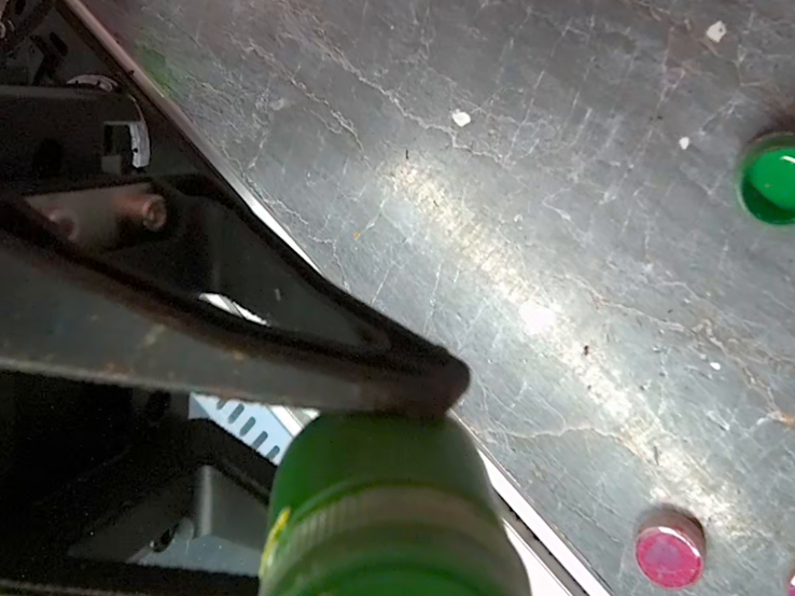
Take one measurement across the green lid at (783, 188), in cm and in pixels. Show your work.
Real size ≈ 3.2 cm
Opposite edges: (783, 134), (783, 224)
Size in the image = 224 - 134 = 90 px
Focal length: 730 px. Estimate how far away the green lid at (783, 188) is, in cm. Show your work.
Depth = focal length * real size / size in the image = 730 * 3.2 / 90 = 26.0 cm
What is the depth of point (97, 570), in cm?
11.6
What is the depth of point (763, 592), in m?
0.35
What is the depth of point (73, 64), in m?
0.43
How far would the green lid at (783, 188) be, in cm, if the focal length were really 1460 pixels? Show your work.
Depth = focal length * real size / size in the image = 1460 * 3.2 / 90 = 51.9 cm
